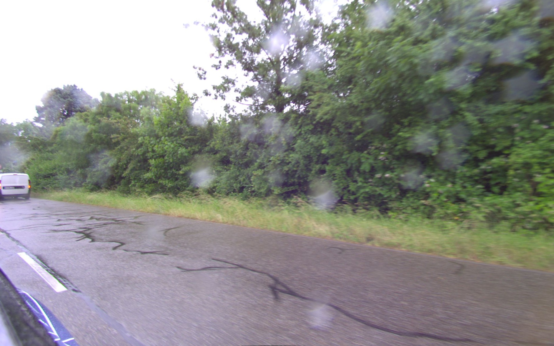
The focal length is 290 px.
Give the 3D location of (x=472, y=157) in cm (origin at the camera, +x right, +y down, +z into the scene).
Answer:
(490, -35, 707)

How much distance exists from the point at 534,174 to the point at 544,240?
4.81 ft

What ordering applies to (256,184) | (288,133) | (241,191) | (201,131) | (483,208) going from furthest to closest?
(201,131) > (241,191) > (256,184) > (288,133) > (483,208)

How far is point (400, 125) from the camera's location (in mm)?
8745

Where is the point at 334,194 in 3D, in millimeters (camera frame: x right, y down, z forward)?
(2113, 740, 9793)

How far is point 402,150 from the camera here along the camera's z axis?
8.21 m

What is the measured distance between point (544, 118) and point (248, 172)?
364 inches

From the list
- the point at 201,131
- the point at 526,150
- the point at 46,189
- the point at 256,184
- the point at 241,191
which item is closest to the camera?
the point at 526,150

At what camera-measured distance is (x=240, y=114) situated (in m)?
13.6

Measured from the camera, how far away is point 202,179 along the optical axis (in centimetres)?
1423

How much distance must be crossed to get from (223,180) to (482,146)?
9.89 meters

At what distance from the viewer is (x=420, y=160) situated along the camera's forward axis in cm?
840

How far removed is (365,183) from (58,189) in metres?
22.3

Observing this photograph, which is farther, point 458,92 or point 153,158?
point 153,158

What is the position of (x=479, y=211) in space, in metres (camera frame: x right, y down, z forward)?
(4.52, 0.84, 6.29)

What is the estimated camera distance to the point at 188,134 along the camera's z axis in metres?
15.5

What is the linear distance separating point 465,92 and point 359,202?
4.33 metres

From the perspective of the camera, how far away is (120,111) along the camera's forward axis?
64.6 ft

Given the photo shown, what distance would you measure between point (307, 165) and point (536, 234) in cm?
620

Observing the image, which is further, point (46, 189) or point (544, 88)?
point (46, 189)

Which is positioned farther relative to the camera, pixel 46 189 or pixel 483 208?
pixel 46 189

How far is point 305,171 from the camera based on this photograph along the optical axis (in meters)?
9.82

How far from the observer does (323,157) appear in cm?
1001
